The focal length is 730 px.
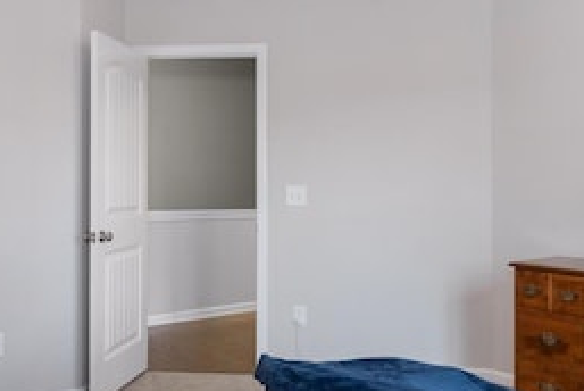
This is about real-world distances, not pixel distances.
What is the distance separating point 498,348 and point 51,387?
2.44 meters

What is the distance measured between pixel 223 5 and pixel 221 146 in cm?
242

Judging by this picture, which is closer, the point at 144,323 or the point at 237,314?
the point at 144,323

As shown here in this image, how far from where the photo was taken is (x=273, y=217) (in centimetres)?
444

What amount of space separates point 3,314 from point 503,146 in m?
2.82

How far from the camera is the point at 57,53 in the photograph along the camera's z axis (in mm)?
3861

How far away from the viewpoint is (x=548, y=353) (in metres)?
3.37

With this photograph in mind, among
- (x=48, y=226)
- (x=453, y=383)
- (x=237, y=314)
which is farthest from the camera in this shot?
(x=237, y=314)

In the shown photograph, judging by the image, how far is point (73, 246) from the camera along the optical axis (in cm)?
396

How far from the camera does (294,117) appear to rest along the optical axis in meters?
4.41

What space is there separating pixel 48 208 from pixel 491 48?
262 centimetres

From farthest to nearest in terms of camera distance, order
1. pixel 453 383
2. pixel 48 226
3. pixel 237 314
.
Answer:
pixel 237 314, pixel 48 226, pixel 453 383

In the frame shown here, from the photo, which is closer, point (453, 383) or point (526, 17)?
point (453, 383)

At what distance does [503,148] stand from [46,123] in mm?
2509

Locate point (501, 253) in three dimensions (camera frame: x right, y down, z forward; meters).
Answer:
(1.21, 0.33, 4.19)

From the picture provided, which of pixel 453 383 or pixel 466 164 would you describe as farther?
pixel 466 164

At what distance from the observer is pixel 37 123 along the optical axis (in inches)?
150

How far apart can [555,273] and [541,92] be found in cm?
114

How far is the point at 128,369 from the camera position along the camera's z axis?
430 centimetres

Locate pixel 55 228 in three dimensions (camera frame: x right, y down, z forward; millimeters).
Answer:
(-1220, 164, 3901)

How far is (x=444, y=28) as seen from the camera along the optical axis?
4.25 m

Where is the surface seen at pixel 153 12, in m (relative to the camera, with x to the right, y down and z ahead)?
(-0.84, -1.13, 4.51)

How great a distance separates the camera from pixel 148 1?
14.8 feet
